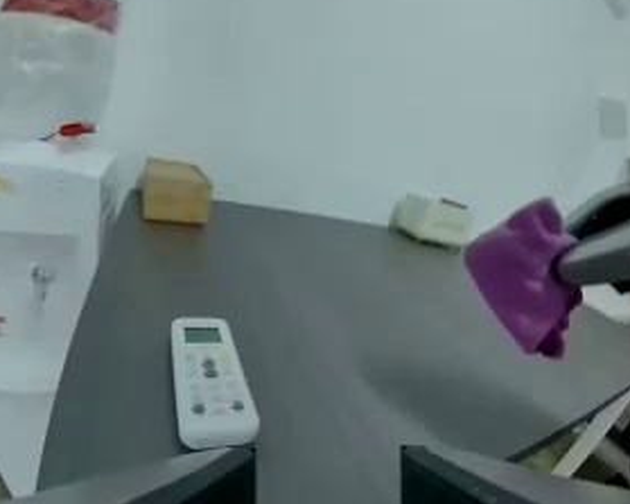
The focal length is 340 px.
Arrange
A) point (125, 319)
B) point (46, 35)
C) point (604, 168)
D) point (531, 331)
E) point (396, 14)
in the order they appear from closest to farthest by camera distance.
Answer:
point (531, 331) → point (125, 319) → point (46, 35) → point (396, 14) → point (604, 168)

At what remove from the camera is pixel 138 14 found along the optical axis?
2.000ft

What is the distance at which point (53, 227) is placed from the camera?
17.40 inches

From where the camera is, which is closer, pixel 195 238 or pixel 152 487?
pixel 152 487

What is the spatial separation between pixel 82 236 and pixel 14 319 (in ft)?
0.655

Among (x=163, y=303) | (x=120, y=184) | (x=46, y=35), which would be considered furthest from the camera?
(x=120, y=184)

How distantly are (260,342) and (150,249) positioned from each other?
0.805 feet

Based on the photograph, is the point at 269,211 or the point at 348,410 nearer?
the point at 348,410

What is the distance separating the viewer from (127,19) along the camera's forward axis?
60.3 centimetres

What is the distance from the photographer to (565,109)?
1236 mm

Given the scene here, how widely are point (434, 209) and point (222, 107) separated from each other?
24.15 inches

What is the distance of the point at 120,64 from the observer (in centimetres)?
63.2

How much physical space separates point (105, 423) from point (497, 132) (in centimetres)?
134.8

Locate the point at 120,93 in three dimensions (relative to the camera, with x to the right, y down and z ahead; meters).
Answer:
(-0.416, -0.348, 0.654)

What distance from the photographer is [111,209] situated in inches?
23.77

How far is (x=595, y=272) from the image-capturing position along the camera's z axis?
17.9 centimetres

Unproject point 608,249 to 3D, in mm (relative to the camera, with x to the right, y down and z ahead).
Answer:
(179, -5, 169)

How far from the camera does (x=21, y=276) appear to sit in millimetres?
440

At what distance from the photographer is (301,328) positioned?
0.351 m

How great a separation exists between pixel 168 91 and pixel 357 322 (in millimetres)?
653

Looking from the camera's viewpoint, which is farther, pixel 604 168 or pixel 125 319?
pixel 604 168

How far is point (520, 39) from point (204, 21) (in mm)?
1069

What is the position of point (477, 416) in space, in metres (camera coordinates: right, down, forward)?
(0.149, 0.149, 0.270)
